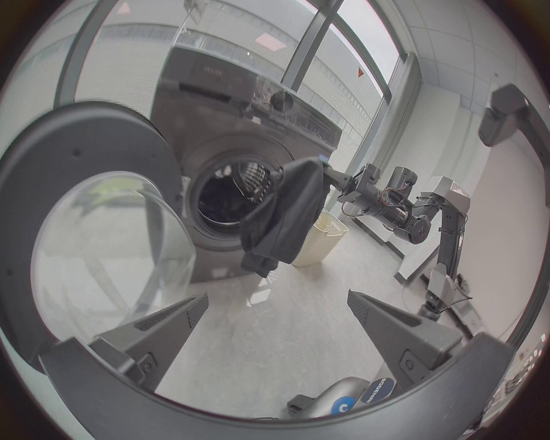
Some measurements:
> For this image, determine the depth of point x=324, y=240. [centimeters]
The depth is 92.5 cm.
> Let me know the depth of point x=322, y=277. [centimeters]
102.1 cm, roughly.
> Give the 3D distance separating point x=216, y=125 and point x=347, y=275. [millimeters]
Somewhere around 1344 mm.
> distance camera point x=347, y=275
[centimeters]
It's 115.3 cm away.
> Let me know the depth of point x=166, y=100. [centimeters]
Around 21.4 cm.
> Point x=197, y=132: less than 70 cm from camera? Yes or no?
yes
